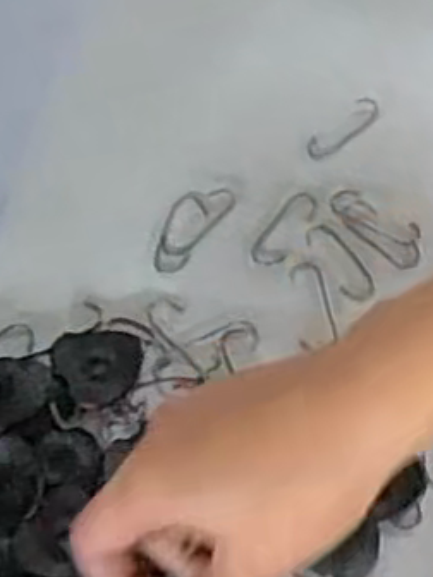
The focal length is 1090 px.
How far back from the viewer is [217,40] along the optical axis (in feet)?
1.820

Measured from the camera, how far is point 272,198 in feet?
1.598

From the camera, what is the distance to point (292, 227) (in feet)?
1.570

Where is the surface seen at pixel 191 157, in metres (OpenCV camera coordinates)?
(-0.011, -0.061, 0.505)

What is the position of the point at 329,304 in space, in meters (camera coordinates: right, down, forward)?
(0.048, 0.007, 0.456)

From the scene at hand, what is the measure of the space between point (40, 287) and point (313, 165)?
13.4cm

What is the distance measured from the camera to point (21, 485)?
1.387 ft

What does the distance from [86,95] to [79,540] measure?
0.835 feet

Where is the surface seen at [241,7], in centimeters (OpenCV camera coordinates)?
(1.3, -14.7, 56.8)

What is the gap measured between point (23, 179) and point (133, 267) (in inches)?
3.09

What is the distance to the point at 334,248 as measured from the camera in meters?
0.470

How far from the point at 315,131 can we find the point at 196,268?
90 millimetres

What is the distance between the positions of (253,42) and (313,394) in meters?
0.290

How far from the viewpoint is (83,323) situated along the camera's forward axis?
461mm

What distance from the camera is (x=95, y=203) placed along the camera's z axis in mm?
500

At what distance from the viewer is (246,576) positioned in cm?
32.8

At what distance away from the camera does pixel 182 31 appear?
562 mm

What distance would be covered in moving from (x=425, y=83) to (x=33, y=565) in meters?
0.284
